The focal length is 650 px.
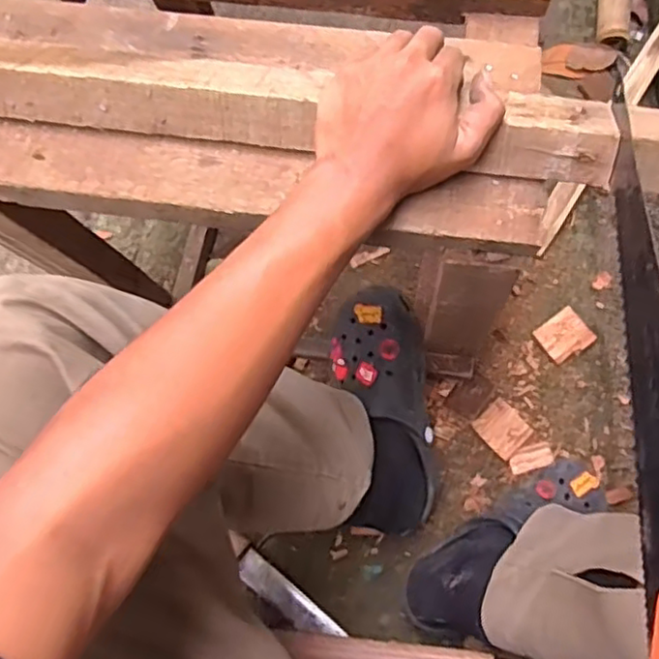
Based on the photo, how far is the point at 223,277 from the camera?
1.138ft

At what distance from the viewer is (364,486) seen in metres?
0.584

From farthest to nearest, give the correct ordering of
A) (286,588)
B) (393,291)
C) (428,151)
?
(286,588)
(393,291)
(428,151)

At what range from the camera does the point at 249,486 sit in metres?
0.496

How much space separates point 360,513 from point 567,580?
0.191 meters

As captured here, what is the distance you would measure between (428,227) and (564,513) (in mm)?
379

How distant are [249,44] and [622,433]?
634 millimetres

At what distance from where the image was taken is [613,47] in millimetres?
917

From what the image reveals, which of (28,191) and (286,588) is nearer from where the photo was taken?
(28,191)

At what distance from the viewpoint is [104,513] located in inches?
10.83

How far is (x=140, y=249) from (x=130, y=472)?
0.704 metres

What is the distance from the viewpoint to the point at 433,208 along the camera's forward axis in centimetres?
42.6

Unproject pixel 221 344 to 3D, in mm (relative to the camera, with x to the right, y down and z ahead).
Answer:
(-51, 6, 318)

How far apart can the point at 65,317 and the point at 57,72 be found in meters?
0.185

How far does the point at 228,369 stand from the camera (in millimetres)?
316

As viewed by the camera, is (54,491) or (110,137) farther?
(110,137)

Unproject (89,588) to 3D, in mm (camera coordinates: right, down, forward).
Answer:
(-90, 96, 271)

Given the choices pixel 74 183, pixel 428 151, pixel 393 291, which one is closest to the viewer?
pixel 428 151

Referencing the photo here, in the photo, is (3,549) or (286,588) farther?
(286,588)

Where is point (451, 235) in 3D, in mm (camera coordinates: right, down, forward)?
(82, -64, 424)

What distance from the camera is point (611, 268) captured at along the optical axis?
84.1 centimetres

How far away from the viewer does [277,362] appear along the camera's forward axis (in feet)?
1.137

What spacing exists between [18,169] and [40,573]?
308 mm
